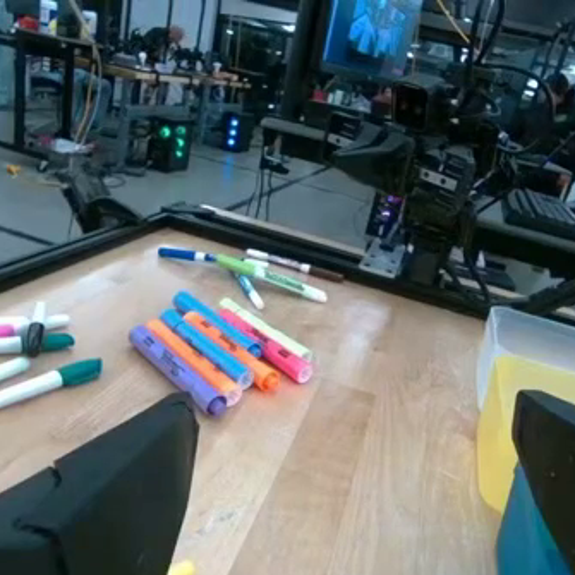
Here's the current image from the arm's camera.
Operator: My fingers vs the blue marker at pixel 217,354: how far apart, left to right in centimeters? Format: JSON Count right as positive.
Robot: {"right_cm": -7.8}
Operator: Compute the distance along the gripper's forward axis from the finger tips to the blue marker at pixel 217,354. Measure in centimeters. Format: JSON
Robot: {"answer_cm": 31.3}
